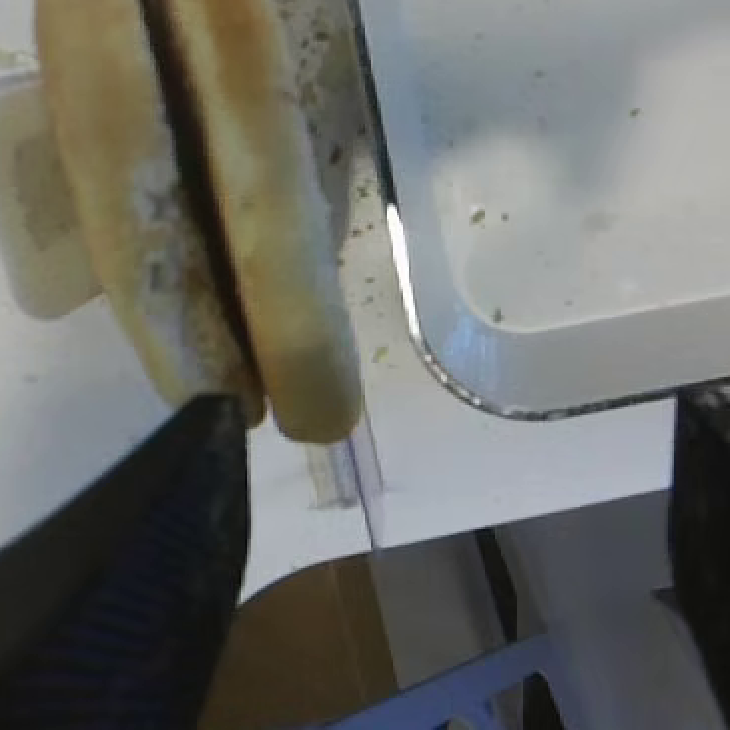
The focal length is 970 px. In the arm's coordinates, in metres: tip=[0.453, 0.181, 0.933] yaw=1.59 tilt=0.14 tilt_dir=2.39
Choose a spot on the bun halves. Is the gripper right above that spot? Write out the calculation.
Bun halves: pixel (192, 264)
Where the gripper would land: (415, 255)
Error right in the picture ≈ -0.036 m
Error up in the picture ≈ 0.020 m
Picture right, in the arm's axes = (cos(yaw), sin(yaw)) = (cos(1.59), sin(1.59)) = (-0.019, 1.000)
Picture up, in the arm's axes = (-sin(yaw), cos(yaw)) = (-1.000, -0.019)
Move = error right · picture right + error up · picture up = -0.036 · (-0.019, 1.000) + 0.020 · (-1.000, -0.019) = (-0.019, -0.036) m
Goal = tip + move = (0.453, 0.181) + (-0.019, -0.036) = (0.434, 0.145) m
Length of the move = √((-0.019)² + (-0.036)²) = 0.041 m
Lined up (within 0.02 m)? 0.041 ≥ 0.02, so no
